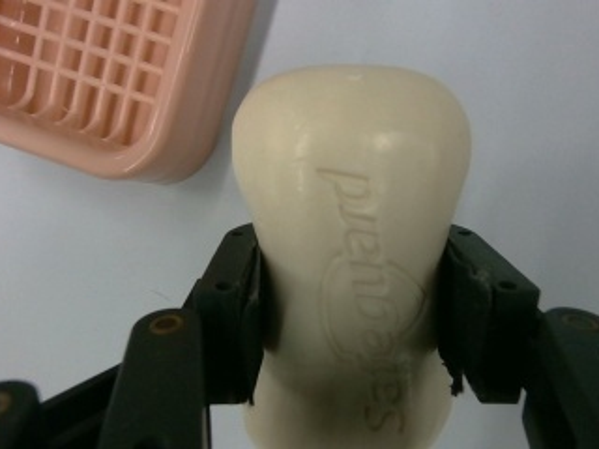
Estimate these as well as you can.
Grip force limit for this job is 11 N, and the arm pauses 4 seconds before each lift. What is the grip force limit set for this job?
11 N

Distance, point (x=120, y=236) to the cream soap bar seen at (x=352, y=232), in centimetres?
11.8 cm.

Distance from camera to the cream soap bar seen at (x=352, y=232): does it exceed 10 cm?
No.

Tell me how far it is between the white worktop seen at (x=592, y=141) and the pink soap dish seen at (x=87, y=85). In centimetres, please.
17.1 cm.

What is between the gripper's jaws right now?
A cream-coloured bar that looks like soap, with raised or pressed lettering on it, is between the jaws.

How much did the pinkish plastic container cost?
I can't tell its price from the photo.

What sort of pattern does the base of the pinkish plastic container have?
It has a grid of small rectangular openings or recesses.

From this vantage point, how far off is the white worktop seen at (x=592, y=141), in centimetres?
13.2 cm.

